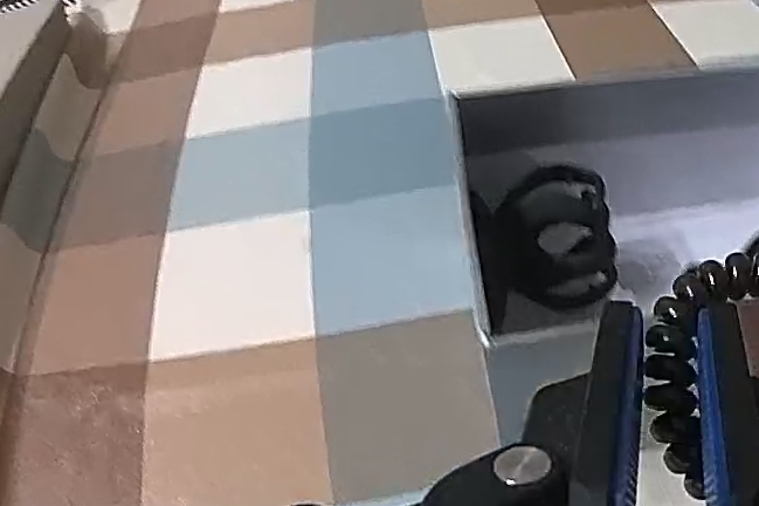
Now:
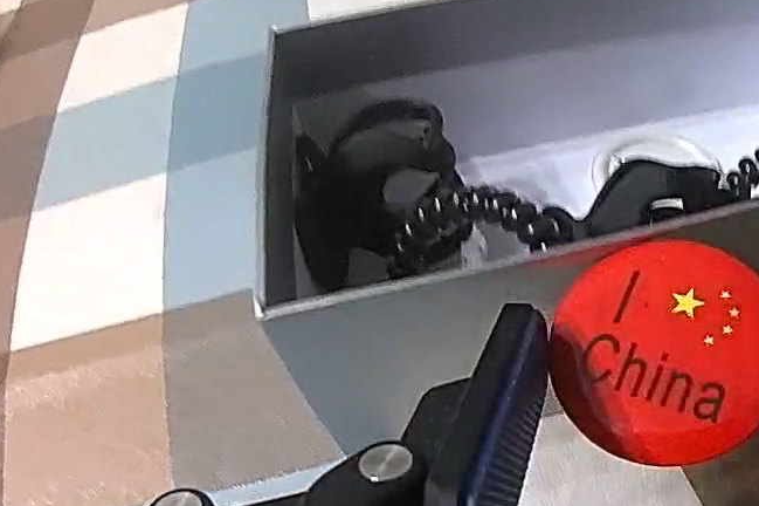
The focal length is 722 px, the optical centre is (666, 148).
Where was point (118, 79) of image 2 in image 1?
[246, 113]
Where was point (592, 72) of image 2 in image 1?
[720, 150]
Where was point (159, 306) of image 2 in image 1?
[311, 331]
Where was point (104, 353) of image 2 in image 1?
[255, 370]
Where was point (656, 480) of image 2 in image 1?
out of view
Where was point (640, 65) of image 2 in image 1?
out of view
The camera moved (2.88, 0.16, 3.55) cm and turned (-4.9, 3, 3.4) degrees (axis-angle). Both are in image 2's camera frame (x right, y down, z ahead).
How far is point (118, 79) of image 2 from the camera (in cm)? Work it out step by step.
Match in image 1: (246, 113)
Lens distortion: too large to triangulate
Estimated depth ~ 24.8 cm
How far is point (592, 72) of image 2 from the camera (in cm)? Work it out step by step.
Match in image 1: (720, 150)
Lens distortion: small
Corrected for the turn = (720, 150) rotated by (4.9, -3, -3.4) degrees = (680, 86)
Parallax in x = 680 - 592 = 88 px
Pixels from centre = 680 - 666 = 14 px
Depth = (focal length * move right - pixels from centre * move ahead) / parallax = (722 * 2.88 - 14 * 3.55) / 88 = (2079.36 - 49.7) / 88 = 2029.66 / 88 = 23.1 cm
